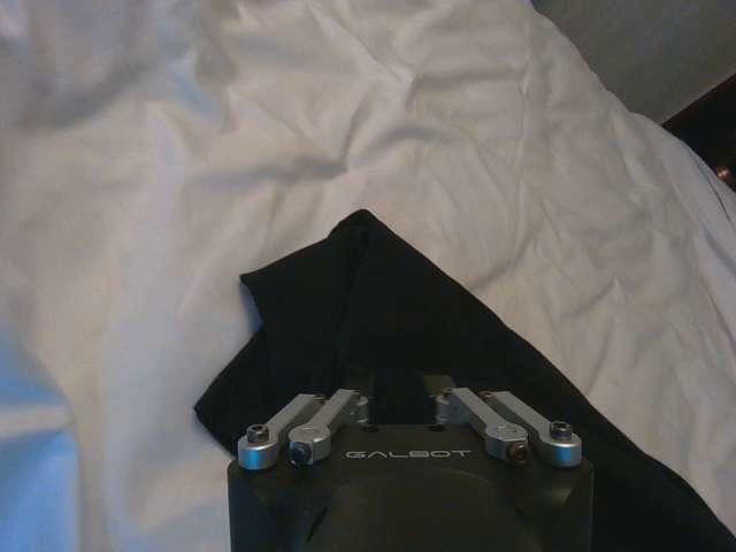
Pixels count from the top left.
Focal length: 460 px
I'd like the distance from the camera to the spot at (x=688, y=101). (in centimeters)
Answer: Approximately 313.5 cm
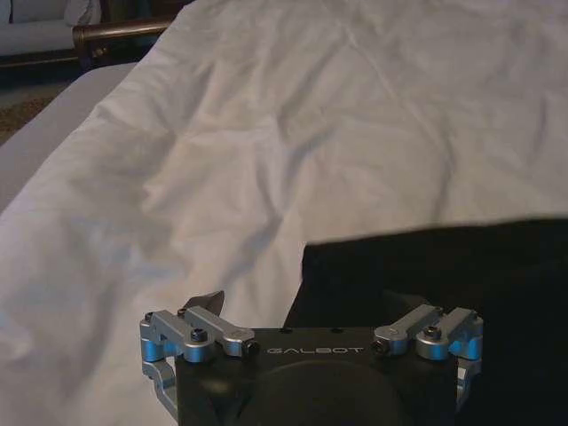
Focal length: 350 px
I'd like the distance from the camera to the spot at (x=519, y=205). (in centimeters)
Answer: Approximately 32.3 cm
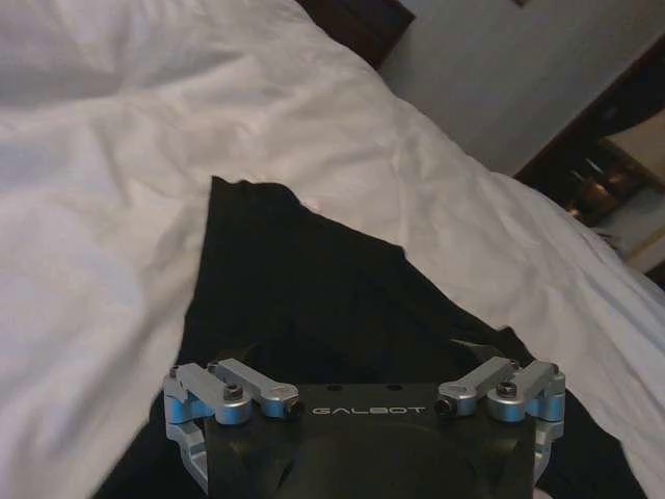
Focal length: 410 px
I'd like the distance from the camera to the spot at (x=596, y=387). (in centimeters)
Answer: Approximately 58.2 cm
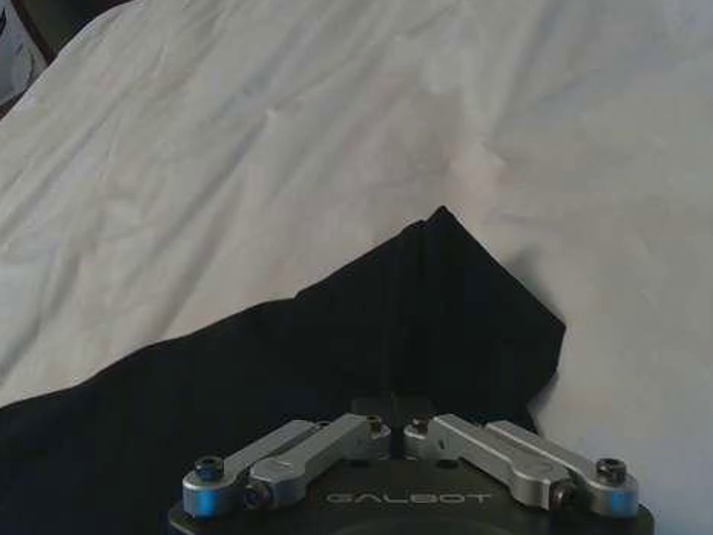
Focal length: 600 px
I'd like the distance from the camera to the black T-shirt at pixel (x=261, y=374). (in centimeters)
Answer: Approximately 28.3 cm
